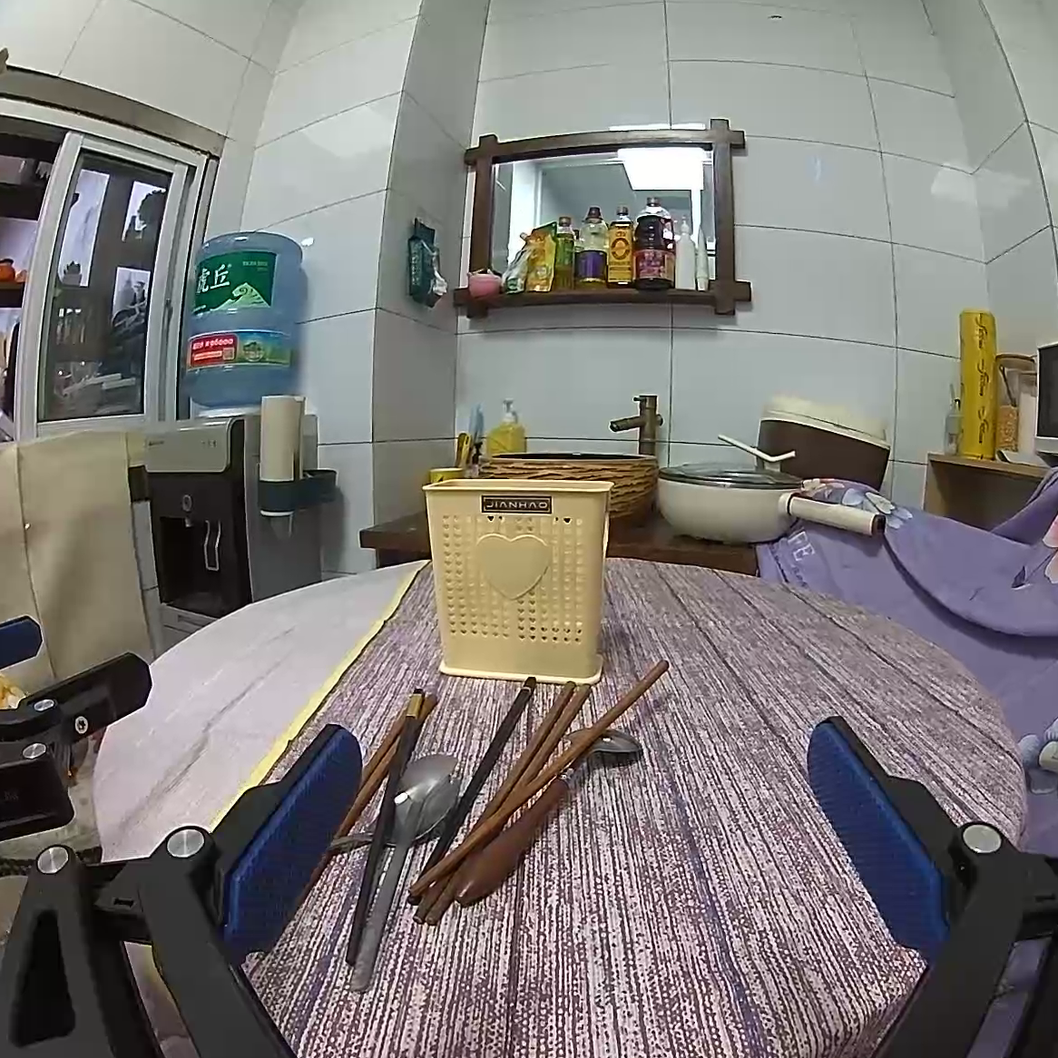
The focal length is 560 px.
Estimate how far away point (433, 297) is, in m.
1.190
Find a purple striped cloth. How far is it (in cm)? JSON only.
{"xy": [690, 959], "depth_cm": 17.8}
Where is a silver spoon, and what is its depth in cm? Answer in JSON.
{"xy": [428, 778], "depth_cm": 27.5}
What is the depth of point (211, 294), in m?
0.861
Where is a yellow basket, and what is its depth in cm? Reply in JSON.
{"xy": [519, 553], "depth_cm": 41.4}
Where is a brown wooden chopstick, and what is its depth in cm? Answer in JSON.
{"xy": [484, 832], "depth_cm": 24.2}
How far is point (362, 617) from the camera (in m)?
0.568
